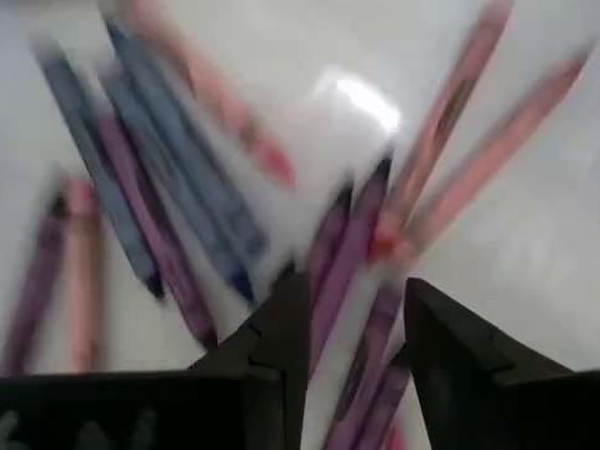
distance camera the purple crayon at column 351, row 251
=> ~13.2 cm.
